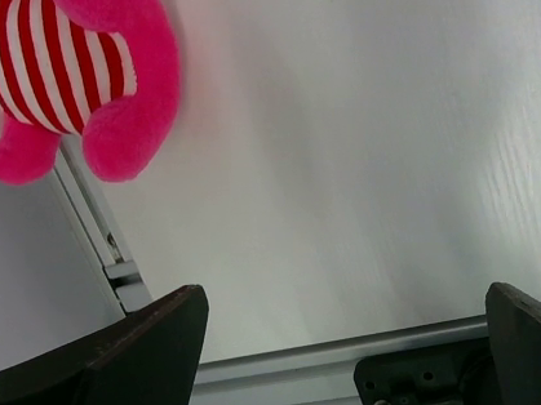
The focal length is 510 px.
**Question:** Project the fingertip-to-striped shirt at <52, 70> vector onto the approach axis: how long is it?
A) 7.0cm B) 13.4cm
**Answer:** B) 13.4cm

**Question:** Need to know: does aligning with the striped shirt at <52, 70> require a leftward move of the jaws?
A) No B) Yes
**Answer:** B) Yes

